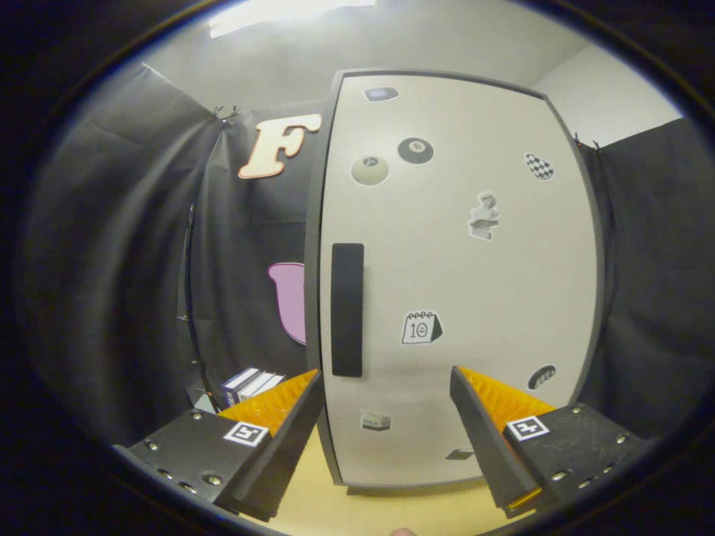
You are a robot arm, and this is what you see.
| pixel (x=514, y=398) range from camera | 3.4 inches |
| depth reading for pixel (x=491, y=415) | 3.0 inches |
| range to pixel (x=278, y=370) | 26.9 inches |
